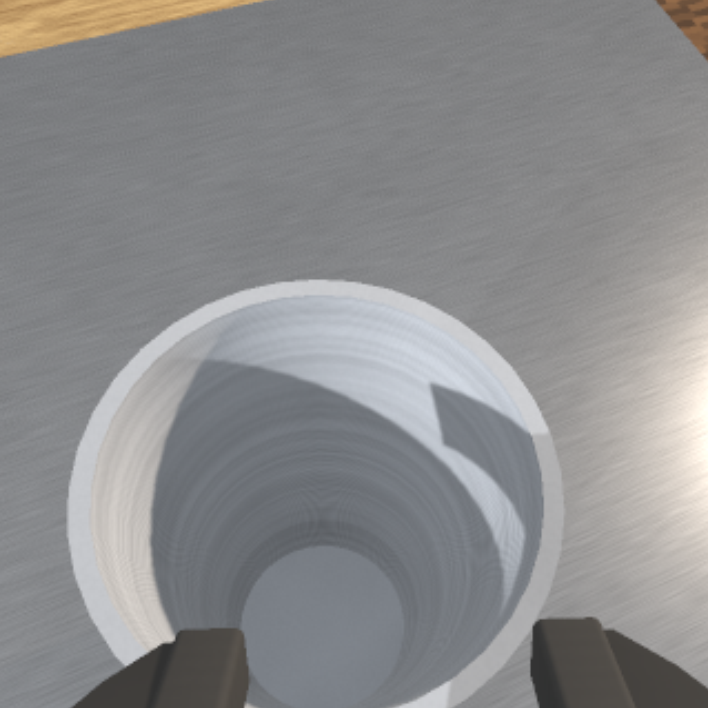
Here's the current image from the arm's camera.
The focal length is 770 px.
Between the cup at (320, 504) and point (609, 229), the more distant from the lens is point (609, 229).
Seen from the camera, point (158, 180) lies at a depth of 11.1 inches.
From point (158, 180) to the cup at (320, 504) it is 5.8 inches.
In camera coordinates, point (704, 214) has a depth of 11.2 inches.
In the depth comparison of point (12, 658) and point (462, 160), the closer one is point (12, 658).
